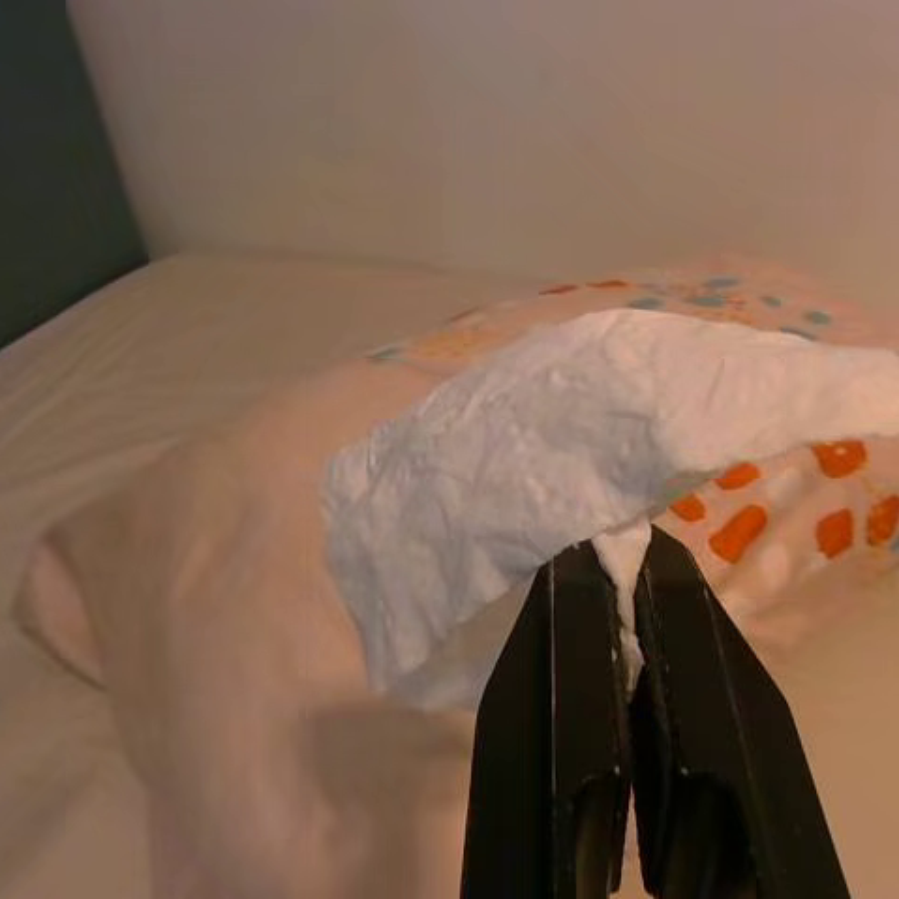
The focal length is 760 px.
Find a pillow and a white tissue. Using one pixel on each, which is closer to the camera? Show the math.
Pillow: pixel (184, 590), depth ≈ 35.4 cm
White tissue: pixel (552, 447), depth ≈ 10.8 cm
Comparison: 10.8 < 35.4
Closer: white tissue
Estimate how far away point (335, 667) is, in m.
0.300
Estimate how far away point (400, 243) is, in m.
0.892
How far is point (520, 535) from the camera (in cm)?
10.5
